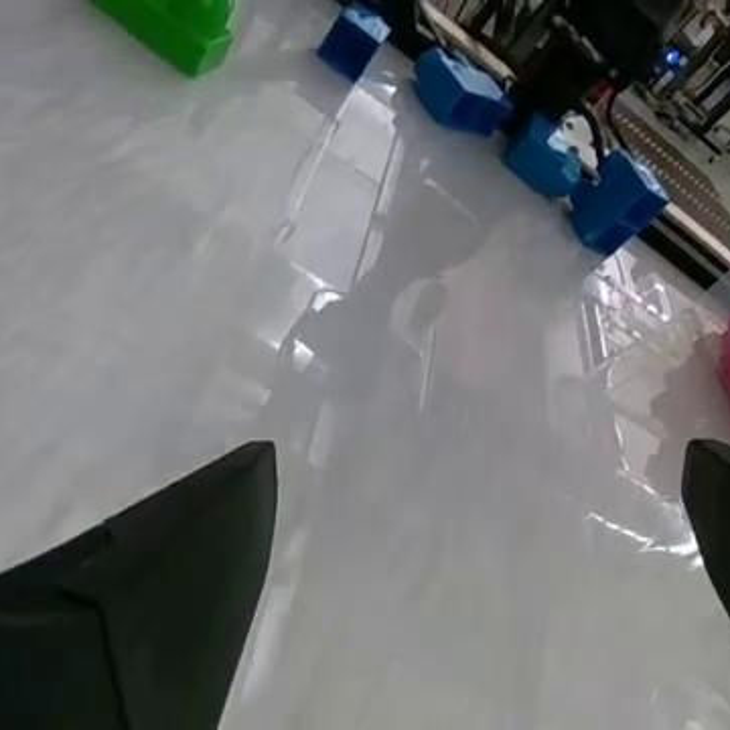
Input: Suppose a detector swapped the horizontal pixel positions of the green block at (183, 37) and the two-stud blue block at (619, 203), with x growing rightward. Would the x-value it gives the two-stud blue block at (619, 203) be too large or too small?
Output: Too small
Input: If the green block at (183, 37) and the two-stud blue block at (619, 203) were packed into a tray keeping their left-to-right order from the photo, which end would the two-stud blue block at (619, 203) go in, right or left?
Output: Right
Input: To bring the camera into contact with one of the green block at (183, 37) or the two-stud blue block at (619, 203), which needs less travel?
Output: The green block
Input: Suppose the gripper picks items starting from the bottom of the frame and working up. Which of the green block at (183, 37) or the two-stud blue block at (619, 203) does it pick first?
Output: The two-stud blue block
